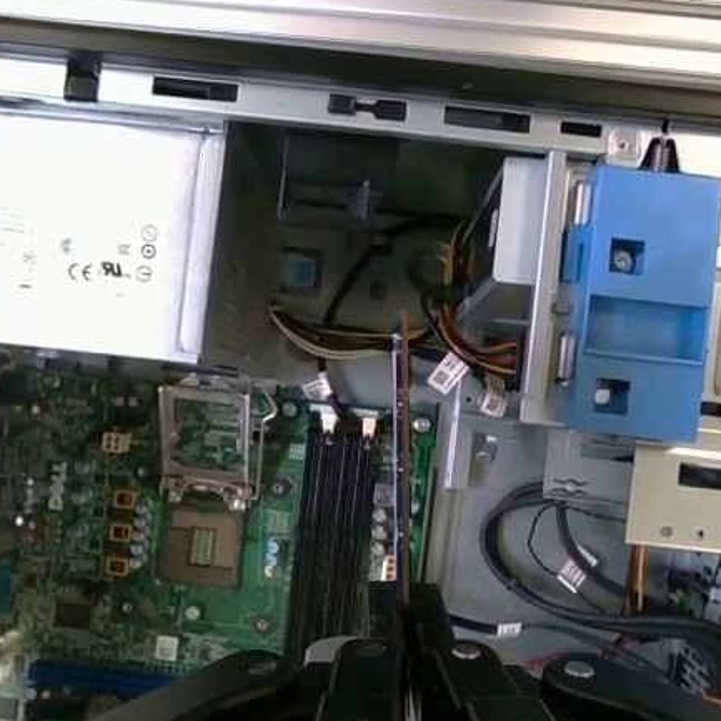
[request] Looking at the picture, what's the actual width of the blue bracket at (640, 260)? (Unit: cm)
[reply] 4.2 cm.
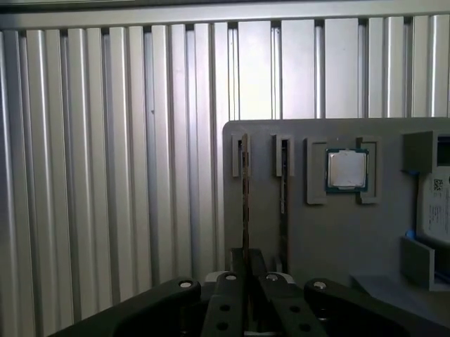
[request] Looking at the picture, what's the actual width of the square silver processor chip at (347, 164)? (Unit: cm)
[reply] 3.2 cm.
